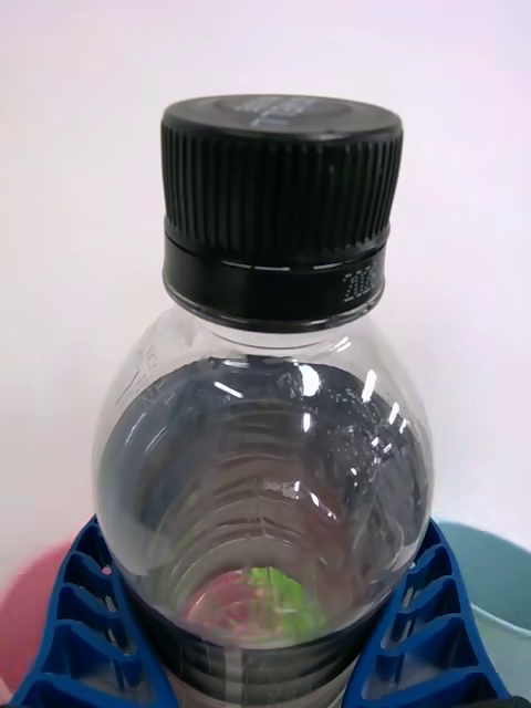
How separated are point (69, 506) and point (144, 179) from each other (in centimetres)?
26.0

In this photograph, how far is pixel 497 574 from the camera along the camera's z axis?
18.01 inches

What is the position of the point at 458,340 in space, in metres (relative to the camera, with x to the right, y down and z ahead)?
(0.199, -0.016, 0.442)

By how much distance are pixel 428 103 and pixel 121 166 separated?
0.908 ft

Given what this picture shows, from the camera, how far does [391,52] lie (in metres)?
0.374

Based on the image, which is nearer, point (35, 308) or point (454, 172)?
point (35, 308)

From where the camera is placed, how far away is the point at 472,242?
1.397ft

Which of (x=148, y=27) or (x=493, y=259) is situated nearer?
(x=148, y=27)

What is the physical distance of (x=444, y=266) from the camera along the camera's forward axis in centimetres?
41.9

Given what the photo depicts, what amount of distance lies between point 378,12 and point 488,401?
38.9cm

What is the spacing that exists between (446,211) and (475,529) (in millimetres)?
339

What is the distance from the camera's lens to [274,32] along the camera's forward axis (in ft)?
1.145

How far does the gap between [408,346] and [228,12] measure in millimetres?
322

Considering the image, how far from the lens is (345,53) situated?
36.5cm

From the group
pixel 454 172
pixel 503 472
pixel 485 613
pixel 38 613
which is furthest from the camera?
pixel 503 472

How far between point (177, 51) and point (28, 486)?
0.350 metres

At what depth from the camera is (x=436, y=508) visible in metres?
0.486

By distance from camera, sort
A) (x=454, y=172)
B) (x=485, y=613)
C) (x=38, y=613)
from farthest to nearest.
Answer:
(x=454, y=172) > (x=485, y=613) > (x=38, y=613)

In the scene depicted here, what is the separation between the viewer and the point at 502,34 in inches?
15.67

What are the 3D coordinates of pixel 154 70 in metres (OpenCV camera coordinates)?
(-0.083, -0.217, 0.327)

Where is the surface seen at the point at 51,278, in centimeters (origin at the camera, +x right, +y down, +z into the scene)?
(-15.5, -5.7, 31.5)

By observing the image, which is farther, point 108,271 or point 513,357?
point 513,357

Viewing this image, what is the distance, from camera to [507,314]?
1.501ft
